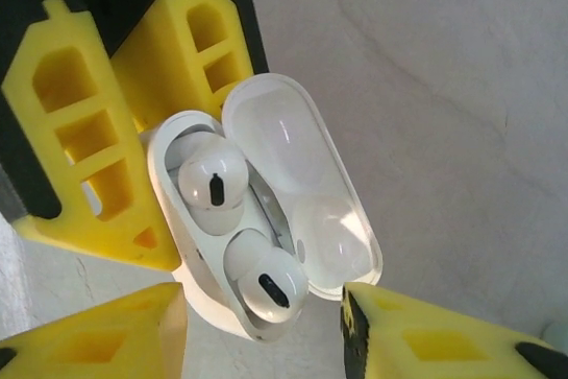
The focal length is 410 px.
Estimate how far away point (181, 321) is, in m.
0.093
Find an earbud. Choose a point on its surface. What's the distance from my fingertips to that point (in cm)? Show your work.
Where the fingertips would meet: pixel (263, 304), depth: about 9.3 cm
Earbud: pixel (269, 279), depth: about 9.0 cm
Forward = object depth - fingertip depth = 9.0 - 9.3 = -0.3 cm
Right of the fingertips: about 0.1 cm
Down from the fingertips: about -0.7 cm
Distance = sqrt(forward^2 + right^2 + down^2) = sqrt((-0.3)^2 + 0.1^2 + (-0.7)^2) = 0.8 cm
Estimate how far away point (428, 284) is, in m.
0.297
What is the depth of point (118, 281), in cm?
26.8
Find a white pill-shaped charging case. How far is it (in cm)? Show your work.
Pixel: (301, 203)
Edge pixels: (178, 250), (344, 168)
Size in pixels = sqrt((344 - 178)^2 + (250 - 168)^2) = 185 px
Real size: about 4.2 cm
Distance from the camera = focal length * real size / size in pixels = 410 * 4.2 / 185 = 9.3 cm
